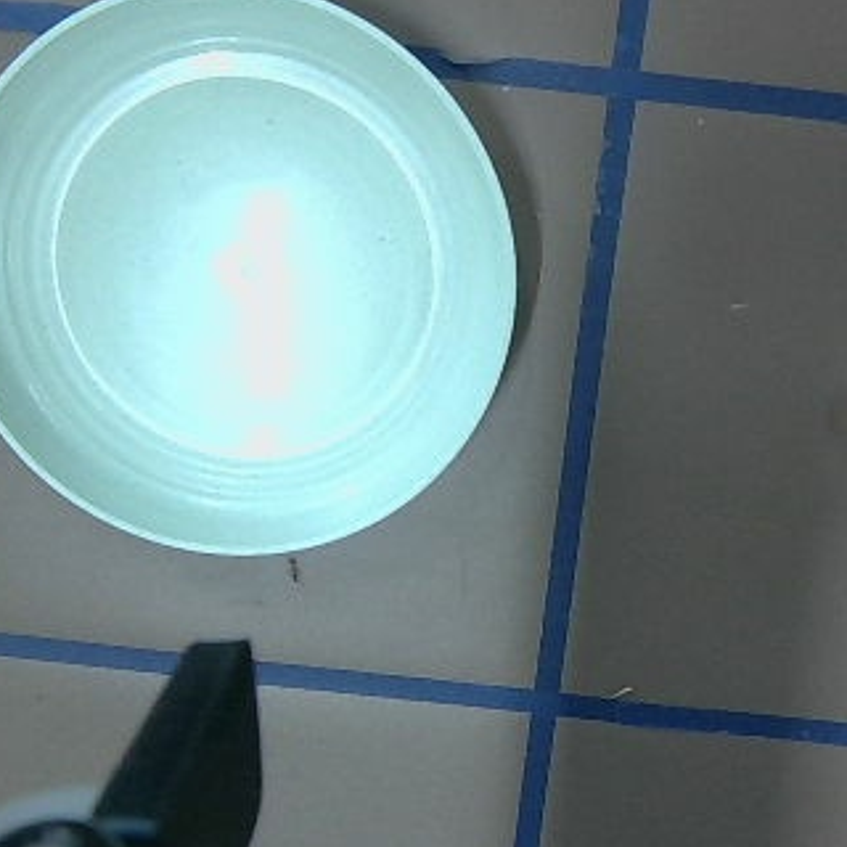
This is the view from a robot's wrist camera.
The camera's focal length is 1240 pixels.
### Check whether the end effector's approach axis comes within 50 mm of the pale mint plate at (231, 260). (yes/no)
no

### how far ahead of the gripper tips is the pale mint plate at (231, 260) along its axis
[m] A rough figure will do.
about 0.29 m

